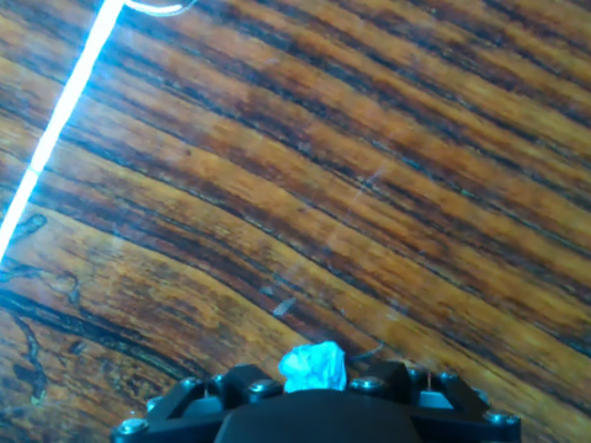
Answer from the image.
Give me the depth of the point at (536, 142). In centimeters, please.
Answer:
25.9 centimeters from the camera.
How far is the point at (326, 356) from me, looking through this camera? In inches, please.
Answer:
Roughly 10.8 inches.
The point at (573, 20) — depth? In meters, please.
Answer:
I'd say 0.250 meters.
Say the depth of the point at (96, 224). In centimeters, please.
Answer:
Somewhere near 30.1 centimeters.
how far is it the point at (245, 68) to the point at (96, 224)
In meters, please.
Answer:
Around 0.114 meters, point to point.
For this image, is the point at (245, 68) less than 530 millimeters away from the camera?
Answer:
yes
